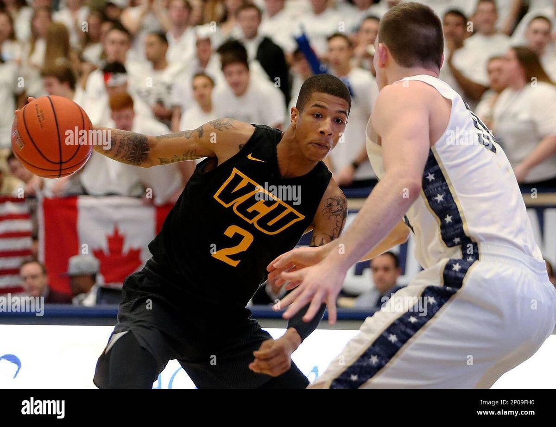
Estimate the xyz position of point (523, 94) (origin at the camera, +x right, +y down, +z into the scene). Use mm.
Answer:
(2203, -1067, 6461)

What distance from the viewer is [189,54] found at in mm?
8125

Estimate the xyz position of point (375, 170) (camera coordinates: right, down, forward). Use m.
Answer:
(0.42, -0.19, 3.14)

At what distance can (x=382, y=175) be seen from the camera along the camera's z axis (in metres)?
3.06

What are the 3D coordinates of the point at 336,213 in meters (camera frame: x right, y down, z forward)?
(0.31, 0.00, 3.86)

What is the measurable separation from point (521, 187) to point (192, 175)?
143 inches

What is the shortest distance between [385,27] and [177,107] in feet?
15.9

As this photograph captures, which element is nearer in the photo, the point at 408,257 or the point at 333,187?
the point at 333,187

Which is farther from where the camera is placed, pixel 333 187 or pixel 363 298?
pixel 363 298

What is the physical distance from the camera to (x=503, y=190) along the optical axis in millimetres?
2871

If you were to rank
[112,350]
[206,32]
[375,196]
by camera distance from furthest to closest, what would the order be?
[206,32], [112,350], [375,196]

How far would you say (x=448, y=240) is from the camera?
9.35 feet

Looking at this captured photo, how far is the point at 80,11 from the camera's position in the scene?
9.09 m

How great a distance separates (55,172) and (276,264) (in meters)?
1.49

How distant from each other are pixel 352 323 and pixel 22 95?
5311mm

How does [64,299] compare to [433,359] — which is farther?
[64,299]

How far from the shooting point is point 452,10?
23.8ft

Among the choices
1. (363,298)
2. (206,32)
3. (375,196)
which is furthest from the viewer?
(206,32)

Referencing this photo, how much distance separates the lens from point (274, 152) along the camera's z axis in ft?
12.7

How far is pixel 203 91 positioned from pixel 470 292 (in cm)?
517

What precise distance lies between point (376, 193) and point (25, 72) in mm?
7074

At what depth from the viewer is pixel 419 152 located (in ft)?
8.39

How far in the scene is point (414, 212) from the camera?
2977mm
